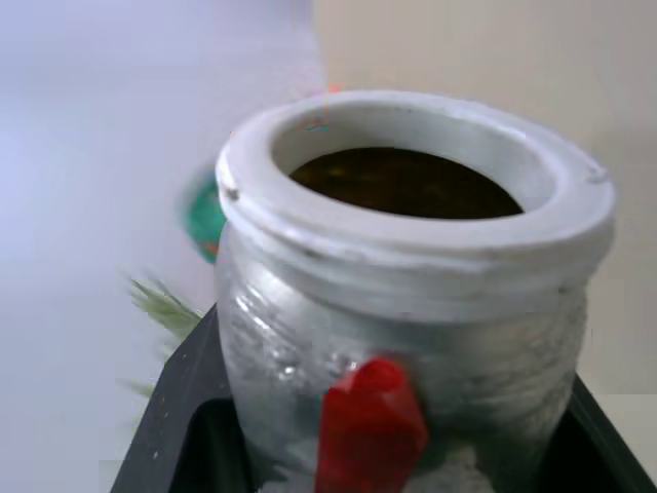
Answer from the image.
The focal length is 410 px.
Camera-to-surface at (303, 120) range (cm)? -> 6.3
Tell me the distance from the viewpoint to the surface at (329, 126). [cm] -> 6.4
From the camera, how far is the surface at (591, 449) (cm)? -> 6.0
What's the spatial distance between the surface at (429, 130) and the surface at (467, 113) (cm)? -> 0.6
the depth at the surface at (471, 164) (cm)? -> 6.7
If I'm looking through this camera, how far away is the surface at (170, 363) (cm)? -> 6.5
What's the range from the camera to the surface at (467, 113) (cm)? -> 6.3
